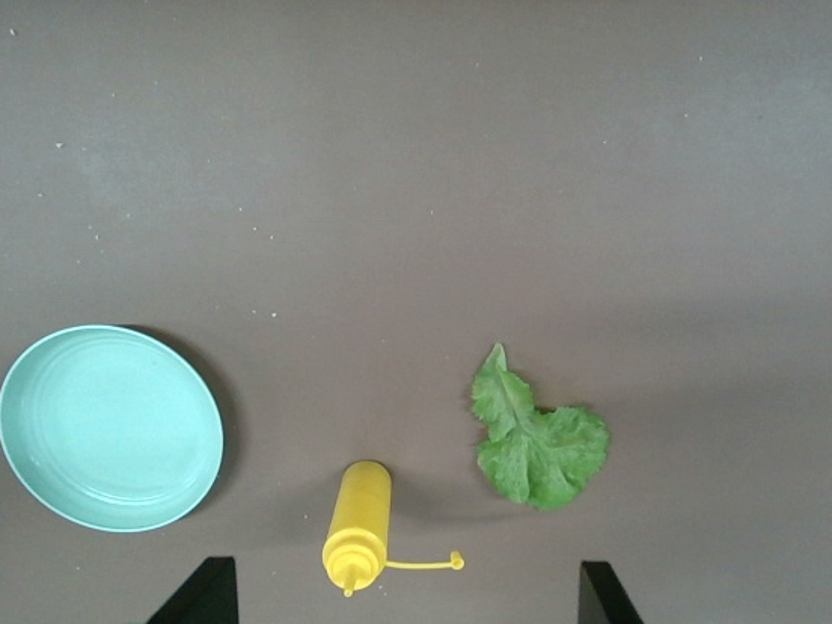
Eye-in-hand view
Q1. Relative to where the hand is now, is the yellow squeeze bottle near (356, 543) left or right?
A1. left

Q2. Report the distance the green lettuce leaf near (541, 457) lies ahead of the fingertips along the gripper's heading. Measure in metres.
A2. roughly 0.385 m

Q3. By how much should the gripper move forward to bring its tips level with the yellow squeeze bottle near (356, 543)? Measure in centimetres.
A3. roughly 25.4 cm

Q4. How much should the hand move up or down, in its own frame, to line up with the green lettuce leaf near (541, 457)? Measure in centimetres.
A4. down by 7.7 cm

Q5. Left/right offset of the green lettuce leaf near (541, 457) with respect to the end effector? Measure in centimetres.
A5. right by 9.9 cm

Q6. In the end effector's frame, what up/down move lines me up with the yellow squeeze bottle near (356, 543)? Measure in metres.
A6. down by 0.104 m

